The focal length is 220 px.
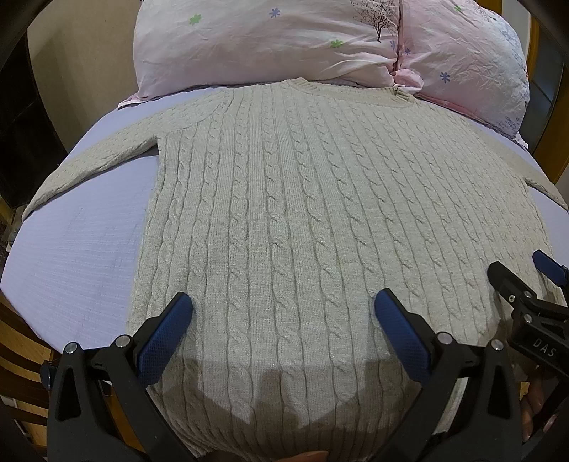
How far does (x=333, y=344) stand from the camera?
102 millimetres

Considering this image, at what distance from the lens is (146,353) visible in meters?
0.061

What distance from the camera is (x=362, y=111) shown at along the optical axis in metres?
0.255

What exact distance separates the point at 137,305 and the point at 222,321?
0.058 meters

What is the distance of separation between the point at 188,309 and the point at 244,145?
15.7 cm

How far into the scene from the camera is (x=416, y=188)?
167 mm

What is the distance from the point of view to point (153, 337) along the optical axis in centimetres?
7.0

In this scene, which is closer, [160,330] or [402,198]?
[160,330]

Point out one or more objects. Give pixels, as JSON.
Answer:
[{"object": "beige cable-knit sweater", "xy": [302, 220]}, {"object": "lilac sheet", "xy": [82, 249]}]

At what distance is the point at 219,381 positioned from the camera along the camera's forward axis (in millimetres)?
89

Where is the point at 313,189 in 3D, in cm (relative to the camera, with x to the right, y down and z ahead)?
(2.1, -3.3, 16.3)

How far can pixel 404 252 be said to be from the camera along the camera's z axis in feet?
0.430

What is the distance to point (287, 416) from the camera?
0.260 ft

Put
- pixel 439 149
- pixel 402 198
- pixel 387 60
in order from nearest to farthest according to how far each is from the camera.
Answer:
pixel 402 198
pixel 439 149
pixel 387 60

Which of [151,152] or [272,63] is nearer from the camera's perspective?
[151,152]

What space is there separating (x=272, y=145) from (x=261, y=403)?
203mm

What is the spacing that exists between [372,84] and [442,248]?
385 millimetres

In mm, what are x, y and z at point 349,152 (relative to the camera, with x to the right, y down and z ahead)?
(60, -77, 192)
